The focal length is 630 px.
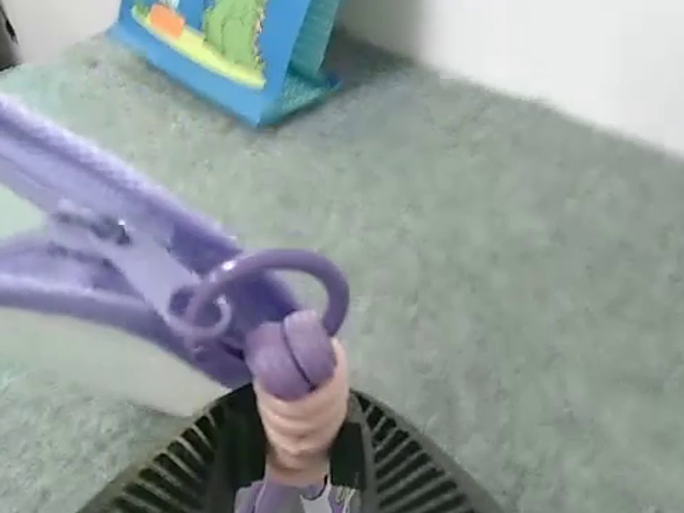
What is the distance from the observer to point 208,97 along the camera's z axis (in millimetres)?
490

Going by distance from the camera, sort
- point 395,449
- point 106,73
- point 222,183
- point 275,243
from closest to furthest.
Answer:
1. point 395,449
2. point 275,243
3. point 222,183
4. point 106,73

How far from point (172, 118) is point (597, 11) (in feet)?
0.975

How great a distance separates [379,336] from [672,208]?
195 millimetres

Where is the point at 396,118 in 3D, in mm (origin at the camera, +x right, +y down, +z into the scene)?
(39, -98, 456)

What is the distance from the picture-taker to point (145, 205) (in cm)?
11.3

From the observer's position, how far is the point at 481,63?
18.87 inches

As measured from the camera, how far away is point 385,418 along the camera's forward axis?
0.384 feet

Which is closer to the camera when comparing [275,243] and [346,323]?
[346,323]

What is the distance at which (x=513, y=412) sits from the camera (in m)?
0.280

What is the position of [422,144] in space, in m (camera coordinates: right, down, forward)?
(0.054, -0.076, 0.432)

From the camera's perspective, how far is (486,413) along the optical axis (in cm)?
28.0

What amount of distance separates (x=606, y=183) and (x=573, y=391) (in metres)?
0.161

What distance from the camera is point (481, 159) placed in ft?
1.364

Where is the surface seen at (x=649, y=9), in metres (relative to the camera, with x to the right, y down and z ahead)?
(0.181, -0.145, 0.380)

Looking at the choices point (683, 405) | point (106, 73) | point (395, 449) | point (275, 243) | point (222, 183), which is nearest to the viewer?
point (395, 449)

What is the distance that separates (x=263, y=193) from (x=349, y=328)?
0.125 meters

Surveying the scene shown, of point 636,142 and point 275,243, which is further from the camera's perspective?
point 636,142

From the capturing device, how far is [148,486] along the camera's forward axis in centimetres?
9.3

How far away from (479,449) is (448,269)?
10.8 centimetres

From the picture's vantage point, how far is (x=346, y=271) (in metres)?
0.347

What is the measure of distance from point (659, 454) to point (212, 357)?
22.2 centimetres

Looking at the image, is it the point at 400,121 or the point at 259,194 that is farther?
the point at 400,121
